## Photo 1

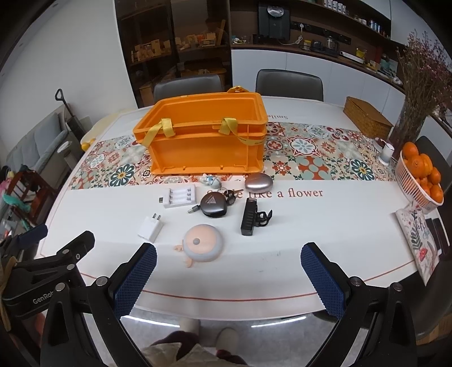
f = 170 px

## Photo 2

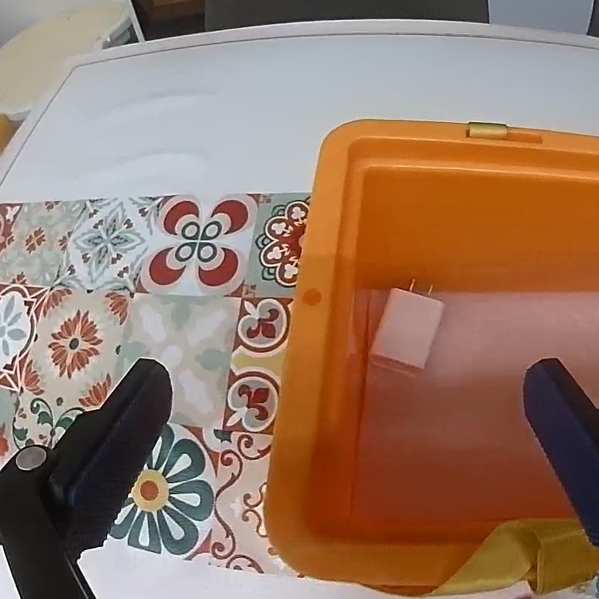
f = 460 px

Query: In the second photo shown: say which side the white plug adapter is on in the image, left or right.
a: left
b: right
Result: b
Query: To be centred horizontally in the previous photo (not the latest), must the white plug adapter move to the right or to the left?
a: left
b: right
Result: b
